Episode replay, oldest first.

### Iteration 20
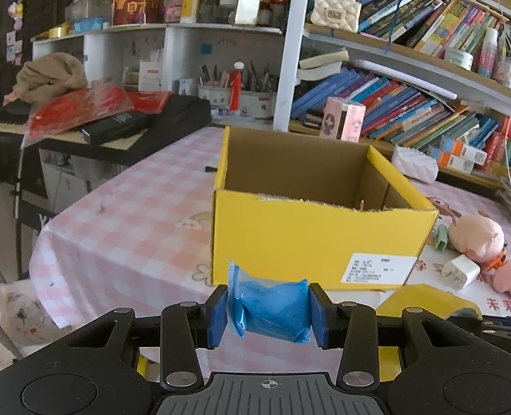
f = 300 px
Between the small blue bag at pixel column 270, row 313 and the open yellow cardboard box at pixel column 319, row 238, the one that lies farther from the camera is the open yellow cardboard box.

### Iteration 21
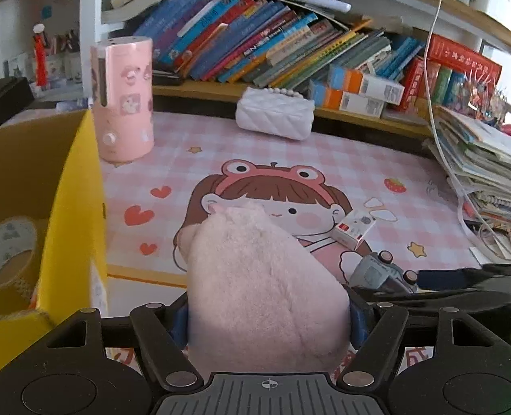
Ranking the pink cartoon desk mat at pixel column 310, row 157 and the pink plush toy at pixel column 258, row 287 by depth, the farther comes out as the pink cartoon desk mat.
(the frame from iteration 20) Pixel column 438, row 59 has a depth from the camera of 60.3 cm.
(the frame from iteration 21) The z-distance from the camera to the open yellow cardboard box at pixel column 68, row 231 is 14.7 cm.

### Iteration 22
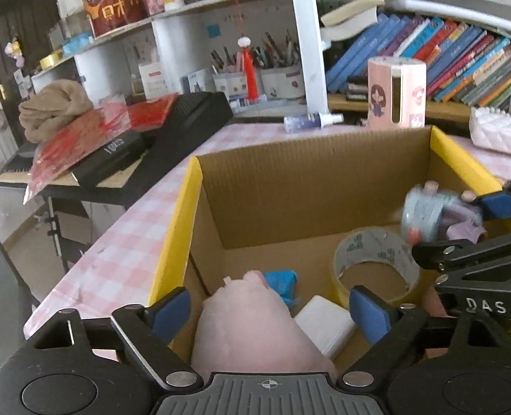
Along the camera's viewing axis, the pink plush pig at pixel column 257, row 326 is 15.2 cm out.
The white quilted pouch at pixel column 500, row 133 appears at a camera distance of 38.0 cm.
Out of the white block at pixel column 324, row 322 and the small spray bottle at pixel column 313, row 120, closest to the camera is the white block.

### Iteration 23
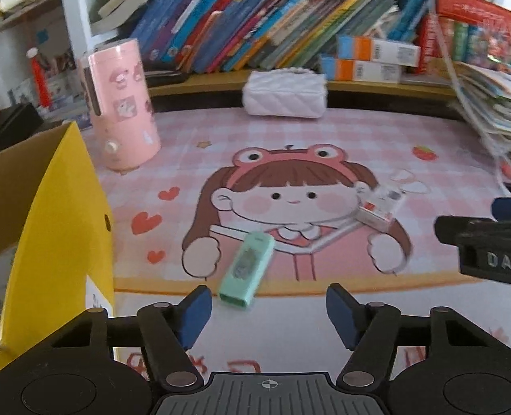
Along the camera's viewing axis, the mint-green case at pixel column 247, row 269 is 21.6 cm out.
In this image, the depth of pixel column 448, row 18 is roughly 43.5 cm.
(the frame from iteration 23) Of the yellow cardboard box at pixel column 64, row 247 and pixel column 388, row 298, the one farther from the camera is pixel column 388, row 298.
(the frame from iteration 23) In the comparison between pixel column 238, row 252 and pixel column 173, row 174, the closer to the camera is pixel column 238, row 252.
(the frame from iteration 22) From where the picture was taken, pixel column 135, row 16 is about 68.6 cm away.
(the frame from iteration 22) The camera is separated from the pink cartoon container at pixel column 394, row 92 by 32.7 cm.
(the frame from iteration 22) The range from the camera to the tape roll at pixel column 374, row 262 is 27.0 cm.
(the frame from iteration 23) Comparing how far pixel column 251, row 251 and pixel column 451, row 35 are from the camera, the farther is pixel column 451, row 35.
